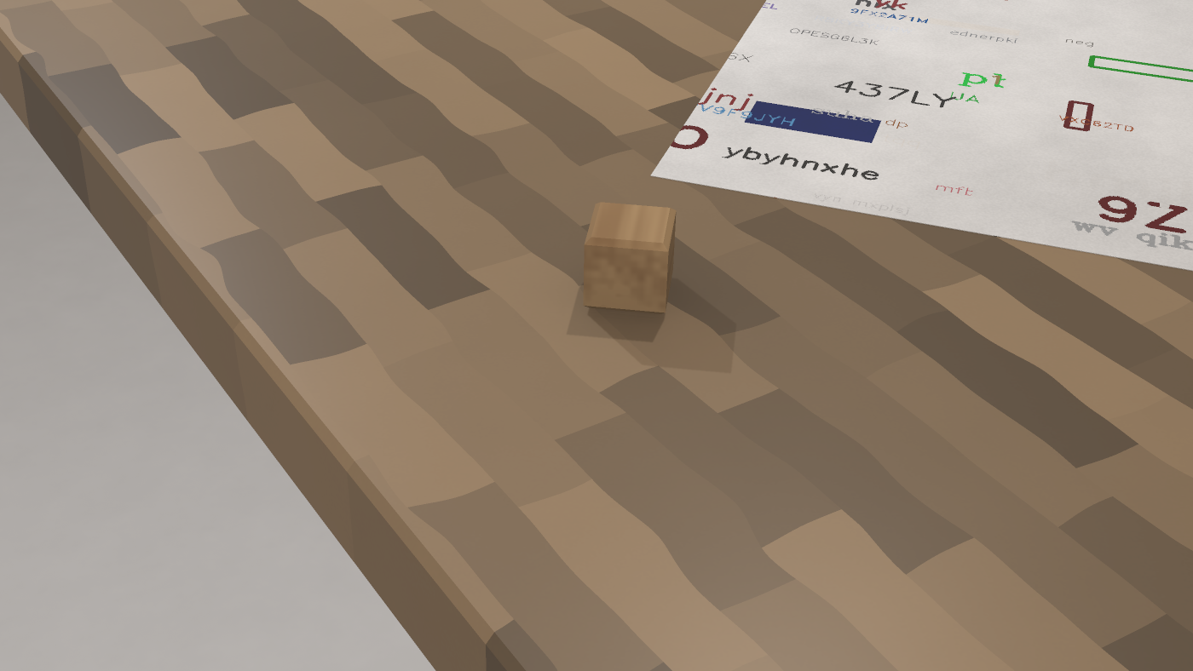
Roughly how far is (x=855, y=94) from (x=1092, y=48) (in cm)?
9.2

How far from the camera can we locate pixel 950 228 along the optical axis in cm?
41.9

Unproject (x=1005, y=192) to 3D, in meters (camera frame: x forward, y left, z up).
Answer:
(0.436, -0.113, 0.039)

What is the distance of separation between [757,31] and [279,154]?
17.1 centimetres

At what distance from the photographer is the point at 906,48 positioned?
0.52 metres

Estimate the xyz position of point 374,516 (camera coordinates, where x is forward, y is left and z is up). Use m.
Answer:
(0.326, 0.046, -0.037)

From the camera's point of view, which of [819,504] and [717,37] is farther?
[717,37]

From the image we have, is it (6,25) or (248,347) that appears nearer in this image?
(248,347)

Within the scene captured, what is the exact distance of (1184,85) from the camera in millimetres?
496

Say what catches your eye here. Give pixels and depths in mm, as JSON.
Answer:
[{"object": "block", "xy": [629, 257], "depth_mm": 373}]

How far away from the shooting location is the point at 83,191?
1.555 ft

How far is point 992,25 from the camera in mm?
533

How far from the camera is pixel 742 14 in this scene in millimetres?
539

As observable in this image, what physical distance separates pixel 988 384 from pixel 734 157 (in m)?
0.12

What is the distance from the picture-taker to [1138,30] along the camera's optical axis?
0.53 metres

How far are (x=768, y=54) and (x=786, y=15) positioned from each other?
3.4 centimetres

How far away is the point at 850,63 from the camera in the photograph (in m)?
0.51
